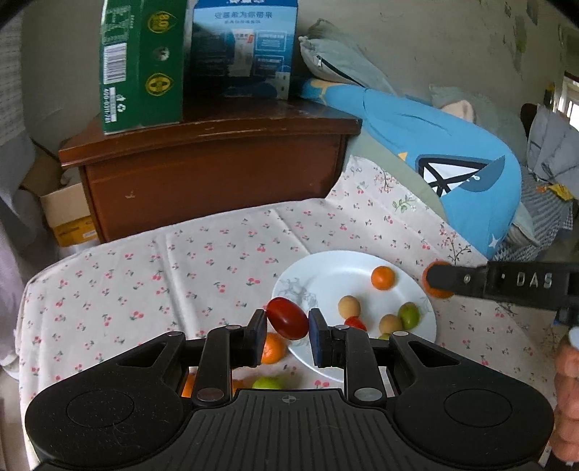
Compared to the white plate at <318, 280>, is the cherry-print cloth at <195, 277> more to the left or to the right in this photo? Answer in JSON.

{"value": "left"}

Moving the red tomato at <286, 316> horizontally to reach the cherry-print cloth at <195, 277>: right or left? Answer in JSON.

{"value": "left"}

if the fingers only open to 4 centimetres, is the red tomato at <286, 316> narrow enough for them? Answer in JSON.

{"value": true}

In camera depth, does carrying the orange at <383, 278> to the red tomato at <286, 316> take it farther from the lens or closer to the lens? Answer in JSON.

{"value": "closer"}

